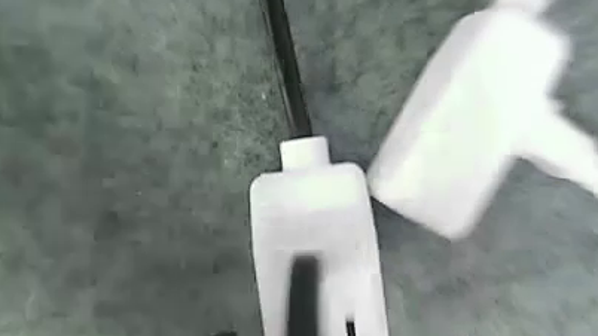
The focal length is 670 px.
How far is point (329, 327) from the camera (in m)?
0.15
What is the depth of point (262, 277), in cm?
14.6
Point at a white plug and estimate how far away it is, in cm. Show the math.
Location: (311, 208)
Endpoints: (255, 263), (376, 248)
Span in pixels = √((376 − 255)² + (263 − 248)²) = 122 px
Actual span ≈ 2.6 cm
Distance = focal length × actual span / span in pixels = 670 × 2.6 / 122 = 14.3 cm
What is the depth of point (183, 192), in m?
0.17
